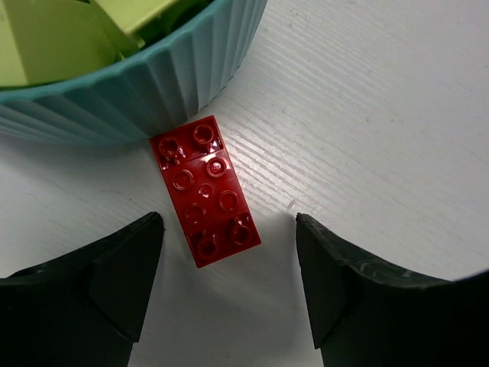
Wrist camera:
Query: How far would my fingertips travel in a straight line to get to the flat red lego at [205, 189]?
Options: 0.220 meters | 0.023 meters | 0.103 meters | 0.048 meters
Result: 0.023 meters
